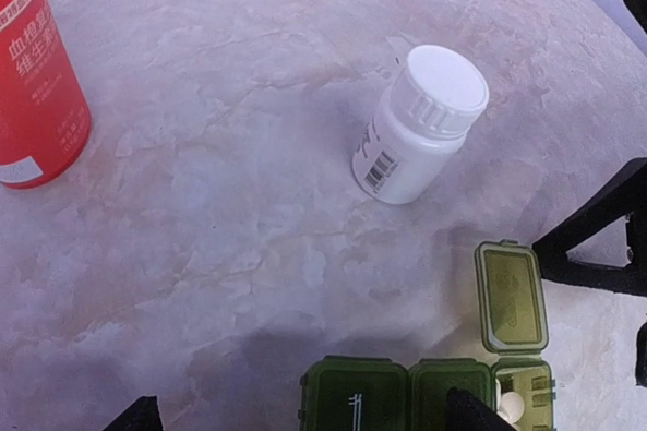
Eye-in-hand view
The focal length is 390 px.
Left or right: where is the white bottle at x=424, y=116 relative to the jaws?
Hmm, right.
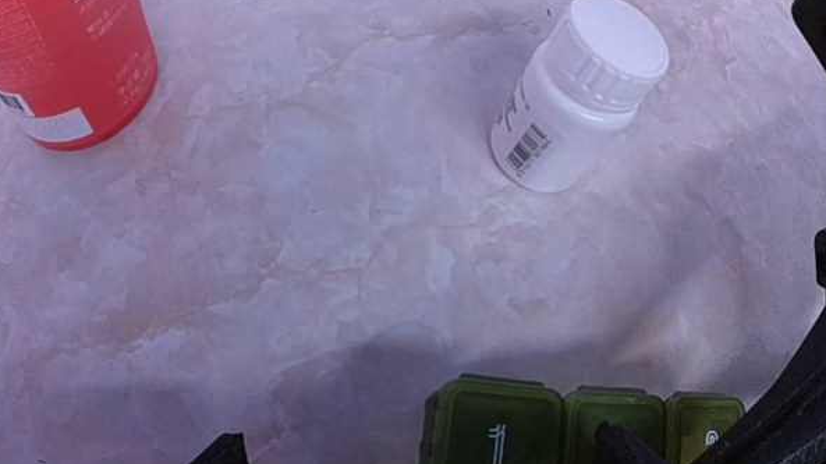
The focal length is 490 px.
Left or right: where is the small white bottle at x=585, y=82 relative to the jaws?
Hmm, right.
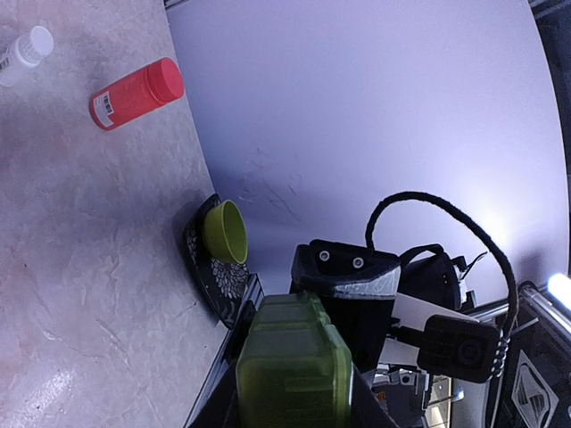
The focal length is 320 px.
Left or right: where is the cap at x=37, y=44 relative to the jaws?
Hmm, left.
